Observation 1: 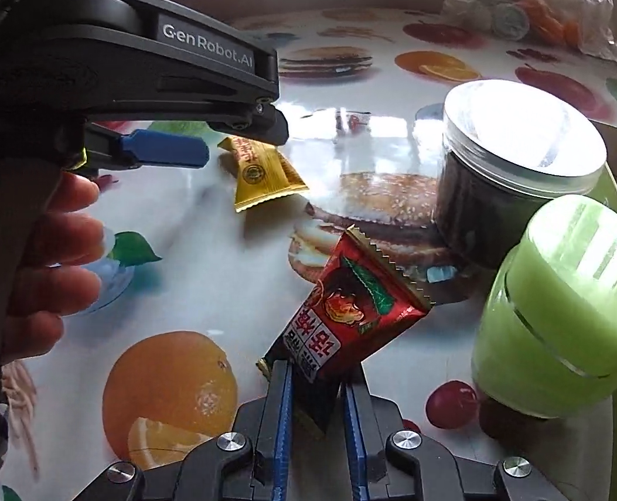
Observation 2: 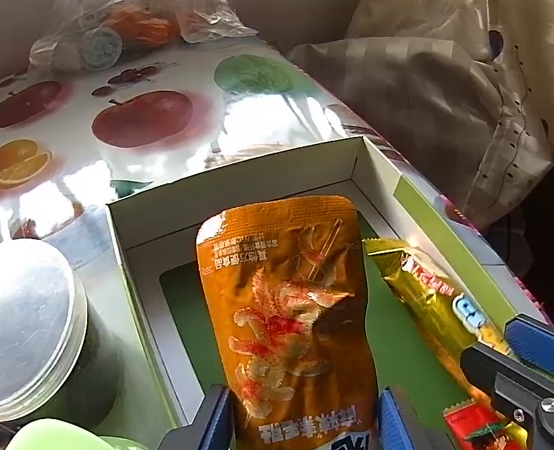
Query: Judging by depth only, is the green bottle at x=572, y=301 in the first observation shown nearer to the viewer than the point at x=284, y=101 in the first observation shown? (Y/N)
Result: Y.
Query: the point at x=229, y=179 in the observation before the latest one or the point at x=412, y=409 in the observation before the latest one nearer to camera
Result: It looks like the point at x=412, y=409 in the observation before the latest one is nearer.
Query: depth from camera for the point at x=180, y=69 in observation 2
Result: About 34.9 centimetres.
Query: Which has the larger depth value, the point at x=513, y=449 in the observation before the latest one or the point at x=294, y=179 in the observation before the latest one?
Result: the point at x=294, y=179 in the observation before the latest one
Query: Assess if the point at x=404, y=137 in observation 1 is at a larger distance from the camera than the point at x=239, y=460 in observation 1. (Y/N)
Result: Y.
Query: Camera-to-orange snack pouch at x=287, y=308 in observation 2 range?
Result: I'd estimate 10.3 centimetres.
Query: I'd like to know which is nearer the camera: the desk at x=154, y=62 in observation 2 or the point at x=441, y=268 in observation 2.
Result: It's the point at x=441, y=268 in observation 2.
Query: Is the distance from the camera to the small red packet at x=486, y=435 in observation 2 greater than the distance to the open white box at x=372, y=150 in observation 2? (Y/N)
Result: N.
